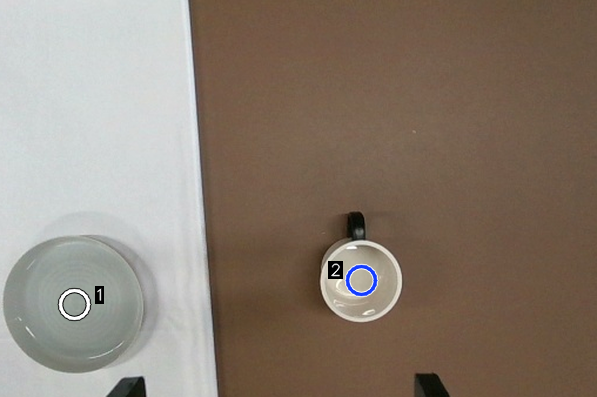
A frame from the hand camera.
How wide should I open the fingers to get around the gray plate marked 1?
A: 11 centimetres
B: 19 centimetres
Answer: B
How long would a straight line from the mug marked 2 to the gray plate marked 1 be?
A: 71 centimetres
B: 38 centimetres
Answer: B
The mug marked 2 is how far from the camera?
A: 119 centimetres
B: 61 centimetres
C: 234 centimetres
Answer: B
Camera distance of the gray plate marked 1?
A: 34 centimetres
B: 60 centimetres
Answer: B
